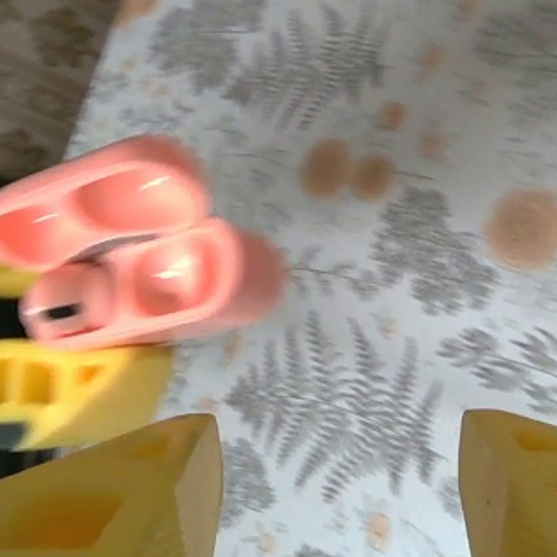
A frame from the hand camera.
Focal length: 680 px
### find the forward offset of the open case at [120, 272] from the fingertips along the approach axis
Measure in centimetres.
About 5.8 centimetres along the axis.

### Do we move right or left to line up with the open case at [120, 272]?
Left!

